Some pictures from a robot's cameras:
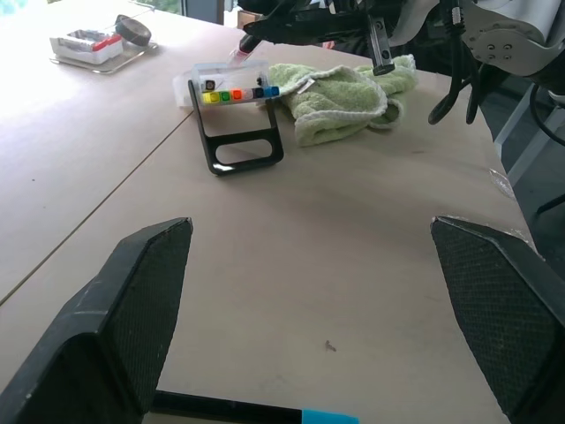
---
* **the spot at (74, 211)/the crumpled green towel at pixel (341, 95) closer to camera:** the spot at (74, 211)
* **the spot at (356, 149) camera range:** 40.2 cm
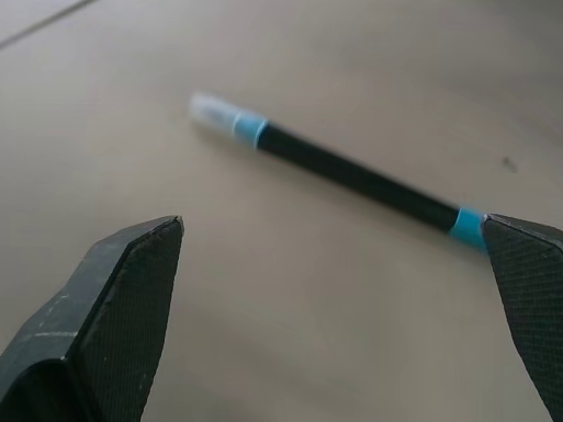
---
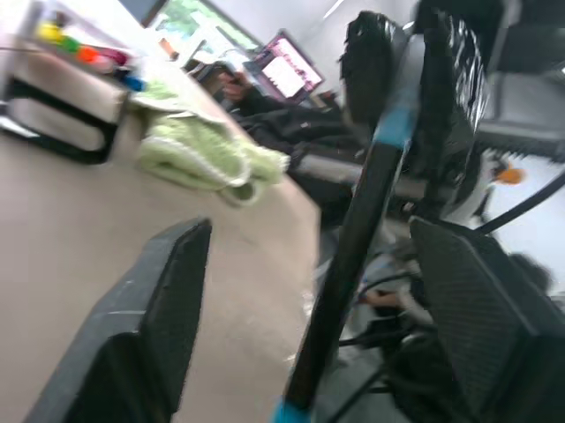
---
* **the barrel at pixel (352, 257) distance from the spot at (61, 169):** 23.6 cm
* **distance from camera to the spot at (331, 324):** 9.2 cm
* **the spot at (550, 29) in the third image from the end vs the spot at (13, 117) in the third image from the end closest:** the spot at (550, 29) in the third image from the end
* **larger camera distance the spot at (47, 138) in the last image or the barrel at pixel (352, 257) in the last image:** the spot at (47, 138) in the last image
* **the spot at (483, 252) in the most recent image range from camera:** 7.1 cm
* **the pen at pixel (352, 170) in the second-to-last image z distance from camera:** 16.1 cm
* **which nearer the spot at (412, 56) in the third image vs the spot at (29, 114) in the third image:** the spot at (412, 56) in the third image
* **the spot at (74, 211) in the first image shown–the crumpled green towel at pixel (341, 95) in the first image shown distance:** 30.4 cm
